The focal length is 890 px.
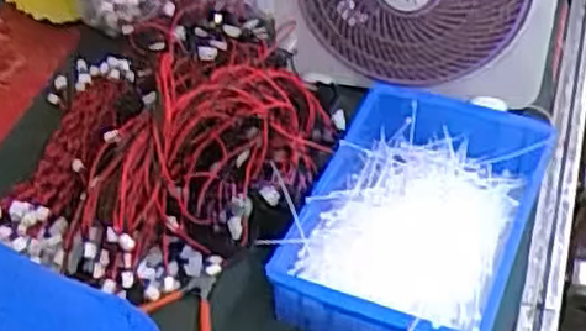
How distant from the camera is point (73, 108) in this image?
1066 millimetres

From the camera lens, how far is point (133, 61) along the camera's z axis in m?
1.068

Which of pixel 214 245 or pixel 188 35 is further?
pixel 188 35

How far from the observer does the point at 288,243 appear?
0.817 m

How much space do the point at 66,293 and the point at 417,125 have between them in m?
0.652

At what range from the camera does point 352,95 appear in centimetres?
109.0

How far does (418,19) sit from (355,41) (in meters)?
0.096

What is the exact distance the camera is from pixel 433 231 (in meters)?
0.850

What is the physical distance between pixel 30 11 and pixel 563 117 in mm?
723

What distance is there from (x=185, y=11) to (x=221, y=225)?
1.072 feet

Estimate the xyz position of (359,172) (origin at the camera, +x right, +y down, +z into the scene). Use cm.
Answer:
(6.9, 0.7, 91.9)

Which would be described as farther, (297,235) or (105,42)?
(105,42)

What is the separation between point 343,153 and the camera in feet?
3.026

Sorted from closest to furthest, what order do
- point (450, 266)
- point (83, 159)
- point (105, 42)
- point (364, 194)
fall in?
point (450, 266)
point (364, 194)
point (83, 159)
point (105, 42)

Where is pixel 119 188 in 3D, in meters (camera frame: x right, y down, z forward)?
(-0.164, 0.022, 0.841)

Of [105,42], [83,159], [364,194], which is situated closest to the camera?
[364,194]

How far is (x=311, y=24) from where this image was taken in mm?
1068

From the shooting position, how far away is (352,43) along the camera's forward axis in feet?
3.453

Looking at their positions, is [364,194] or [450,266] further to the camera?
[364,194]

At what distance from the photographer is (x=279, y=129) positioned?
0.879 meters

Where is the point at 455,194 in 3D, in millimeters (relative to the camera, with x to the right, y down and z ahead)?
(163, 29, 890)

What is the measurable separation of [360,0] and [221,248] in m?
0.358

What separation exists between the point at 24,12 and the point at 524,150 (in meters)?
0.706
